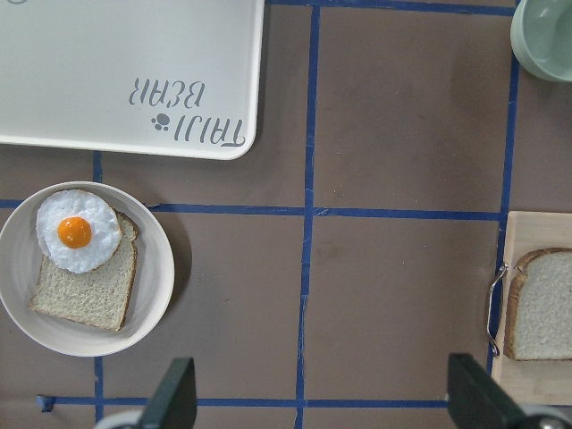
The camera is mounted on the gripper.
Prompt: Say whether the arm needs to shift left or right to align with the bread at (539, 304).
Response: right

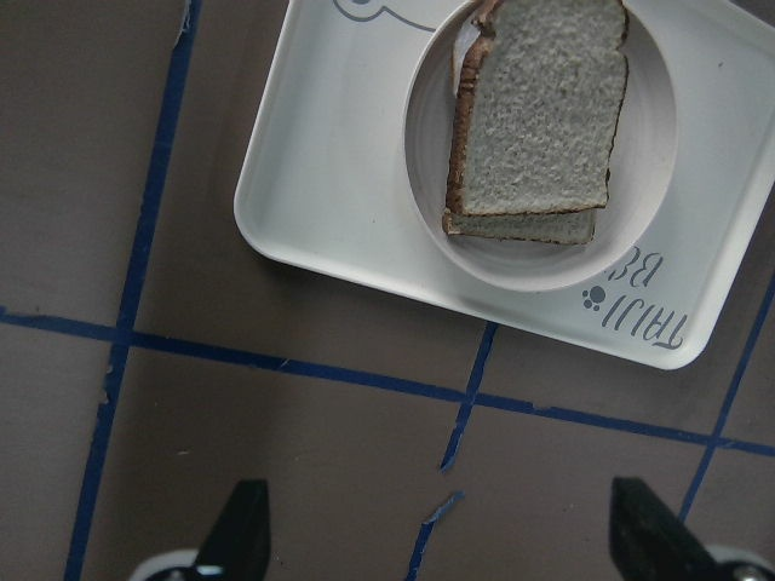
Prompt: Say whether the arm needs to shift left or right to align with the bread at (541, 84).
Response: right

